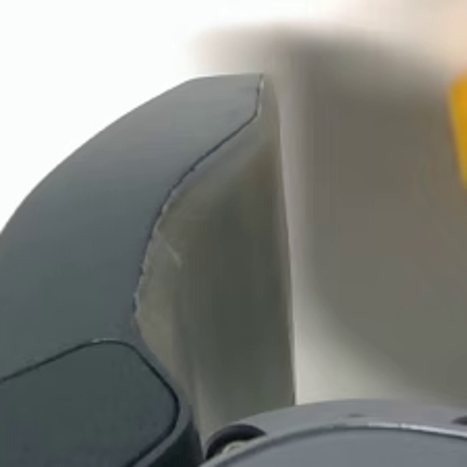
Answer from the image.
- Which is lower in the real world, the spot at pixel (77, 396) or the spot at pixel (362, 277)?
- the spot at pixel (362, 277)
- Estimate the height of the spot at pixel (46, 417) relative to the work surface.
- about 4.6 in
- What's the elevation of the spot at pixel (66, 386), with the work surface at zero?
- about 4.4 in
